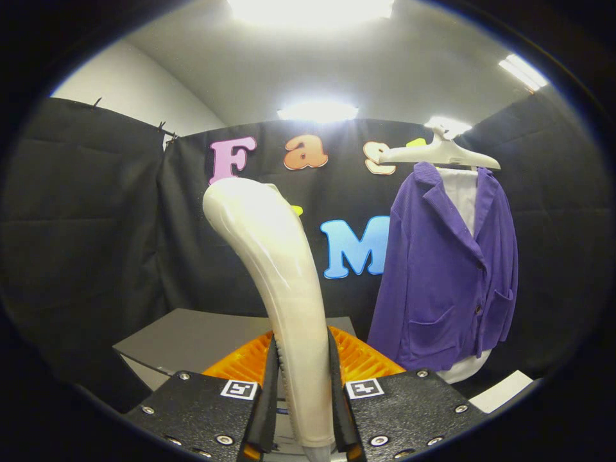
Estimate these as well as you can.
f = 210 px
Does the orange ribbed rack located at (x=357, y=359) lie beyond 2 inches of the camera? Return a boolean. true
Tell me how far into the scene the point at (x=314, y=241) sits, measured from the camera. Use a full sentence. The distance between the lens and the point at (x=314, y=241) is 38.2 inches.
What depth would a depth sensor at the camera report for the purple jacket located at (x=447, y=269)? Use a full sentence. Relative to the camera, the purple jacket located at (x=447, y=269) sits at a depth of 13.5 inches.
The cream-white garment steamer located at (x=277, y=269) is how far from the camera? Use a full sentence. Relative to the camera, the cream-white garment steamer located at (x=277, y=269) sits at a depth of 4.4 inches.
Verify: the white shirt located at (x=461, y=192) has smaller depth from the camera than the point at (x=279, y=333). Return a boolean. false
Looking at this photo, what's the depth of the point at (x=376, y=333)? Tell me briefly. The camera depth at the point at (x=376, y=333) is 14.3 inches.
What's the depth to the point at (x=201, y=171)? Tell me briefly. The point at (x=201, y=171) is at a depth of 37.7 inches.
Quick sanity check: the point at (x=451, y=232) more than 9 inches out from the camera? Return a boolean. true
